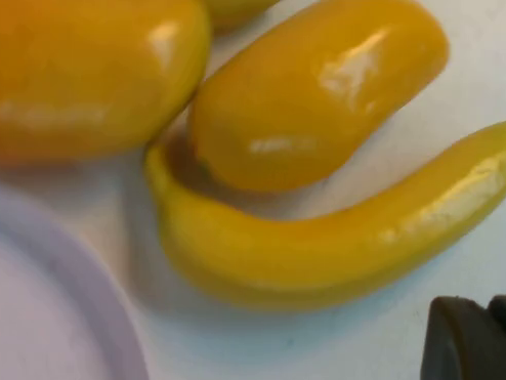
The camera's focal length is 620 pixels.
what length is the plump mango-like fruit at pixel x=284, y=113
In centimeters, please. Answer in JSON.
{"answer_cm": 11.0}
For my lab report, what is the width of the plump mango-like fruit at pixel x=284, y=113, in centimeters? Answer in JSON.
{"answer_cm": 5.9}
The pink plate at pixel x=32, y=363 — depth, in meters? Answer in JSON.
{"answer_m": 0.262}
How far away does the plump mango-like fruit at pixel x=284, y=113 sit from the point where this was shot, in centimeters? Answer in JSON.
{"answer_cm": 23.8}
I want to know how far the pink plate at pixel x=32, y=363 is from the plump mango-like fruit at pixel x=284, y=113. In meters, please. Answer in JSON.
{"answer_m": 0.148}
